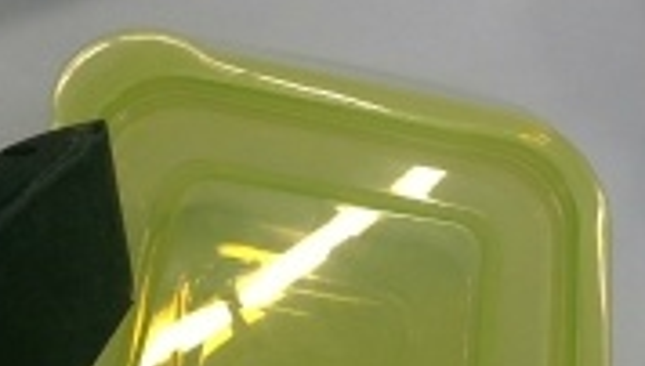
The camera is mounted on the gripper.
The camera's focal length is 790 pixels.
Operator: Is the green lid at (360, 349) nearer than 10 centimetres to the camera or not?
1) No 2) Yes
Robot: 1
Operator: Please report the distance between the lens and point (610, 179).
1) 14.0 centimetres 2) 21.5 centimetres
Robot: 2
Operator: Point (534, 146) is how far from the camera?
1) 6.5 centimetres 2) 11.8 centimetres 3) 21.5 centimetres
Robot: 3
Operator: So how far away from us is point (585, 255) in this picture?
1) 46.3 centimetres 2) 30.6 centimetres 3) 13.4 centimetres 4) 20.2 centimetres
Robot: 4
Operator: Tell me which of point (621, 19) and point (208, 277) sits nearer to the lens.
1) point (208, 277) 2) point (621, 19)
Robot: 1
